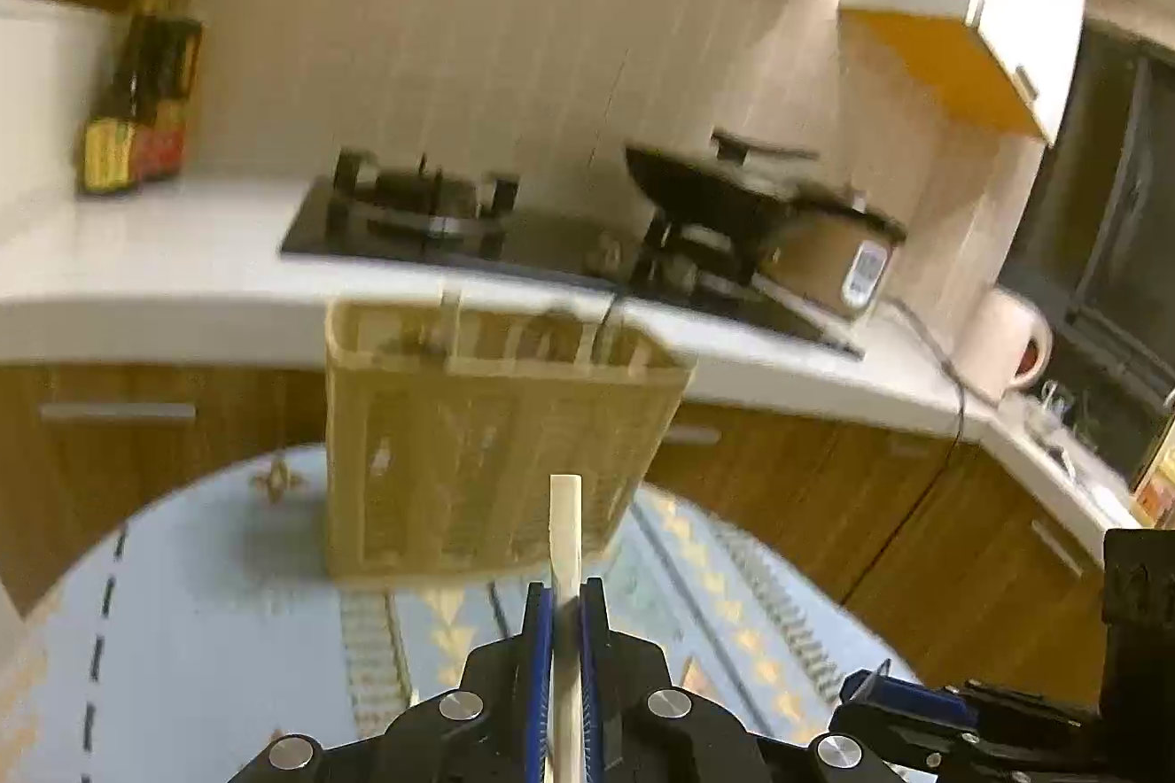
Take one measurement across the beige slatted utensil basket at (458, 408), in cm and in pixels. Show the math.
True size ≈ 15.1 cm
Edge pixels: (508, 311), (509, 570)
Size in pixels = √((509 - 508)² + (570 - 311)²) = 259 px
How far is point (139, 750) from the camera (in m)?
0.168
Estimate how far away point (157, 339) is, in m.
0.283
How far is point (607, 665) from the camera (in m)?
0.092
